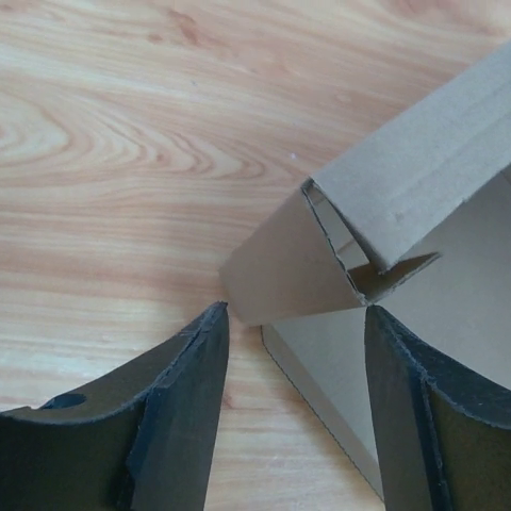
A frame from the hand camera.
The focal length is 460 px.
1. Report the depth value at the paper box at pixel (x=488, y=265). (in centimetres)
About 28.9 centimetres
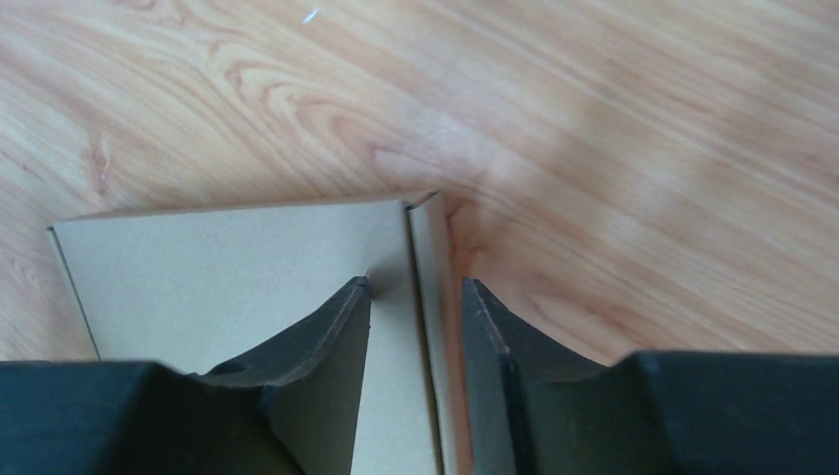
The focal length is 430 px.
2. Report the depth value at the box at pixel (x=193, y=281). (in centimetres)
About 18.2 centimetres
